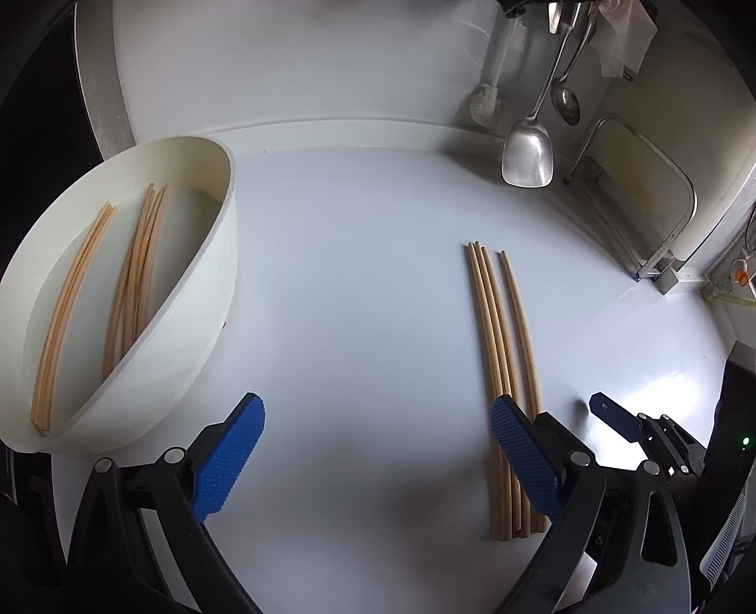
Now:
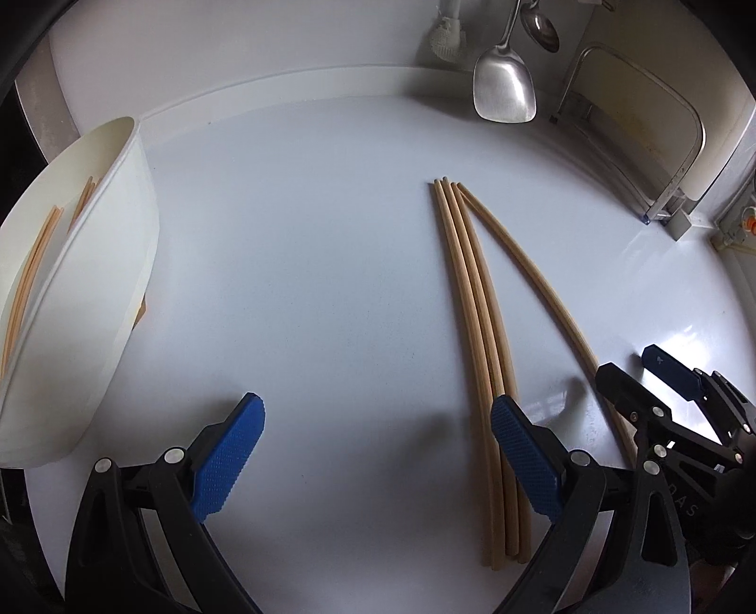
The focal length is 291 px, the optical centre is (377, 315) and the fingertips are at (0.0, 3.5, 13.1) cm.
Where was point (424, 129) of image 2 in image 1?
[459, 191]
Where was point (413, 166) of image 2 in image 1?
[451, 227]
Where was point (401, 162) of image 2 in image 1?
[442, 223]
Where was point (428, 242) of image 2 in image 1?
[461, 298]
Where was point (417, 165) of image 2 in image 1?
[454, 227]
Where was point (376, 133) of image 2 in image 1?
[421, 191]
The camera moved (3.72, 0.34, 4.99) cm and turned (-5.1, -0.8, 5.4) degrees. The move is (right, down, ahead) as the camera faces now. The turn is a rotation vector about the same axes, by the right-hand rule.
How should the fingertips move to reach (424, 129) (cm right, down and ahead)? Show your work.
In image 1: (459, 191)
Lens distortion: significant, but it mostly cancels in the depth
Corrected for the turn = (459, 191) rotated by (5.1, 0.8, -5.4) degrees = (453, 151)
Disparity in x = 453 − 424 = 29 px
Pixels from centre = 453 − 377 = 76 px
Depth = (focal length × move right − pixels from centre × move ahead) / disparity = (291 × 3.72 − 76 × 4.99) / 29 = (1082.52 − 379.24) / 29 = 703.28 / 29 = 24.3 cm
Right of the camera ≈ 4.7 cm
Down from the camera ≈ -18.4 cm
Offset = (right, down, depth) − fingertips = (4.7, -18.4, 24.3) − (0.0, 3.5, 13.1) = (4.7, -21.9, 11.2) cm
Would closing now pinch that exact spot? no
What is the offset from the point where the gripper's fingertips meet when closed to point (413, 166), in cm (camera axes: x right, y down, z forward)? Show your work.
In image 1: (451, 227)
Lens distortion: significant, but it mostly cancels in the depth
Corrected for the turn = (451, 227) rotated by (5.1, 0.8, -5.4) degrees = (448, 190)
Disparity in x = 448 − 413 = 35 px
Pixels from centre = 448 − 377 = 71 px
Depth = (focal length × move right − pixels from centre × move ahead) / disparity = (291 × 3.72 − 71 × 4.99) / 35 = (1082.52 − 354.29) / 35 = 728.23 / 35 = 20.8 cm
Right of the camera ≈ 2.9 cm
Down from the camera ≈ -11.9 cm
Offset = (right, down, depth) − fingertips = (2.9, -11.9, 20.8) − (0.0, 3.5, 13.1) = (2.9, -15.4, 7.7) cm
Would closing now pinch that exact spot? no
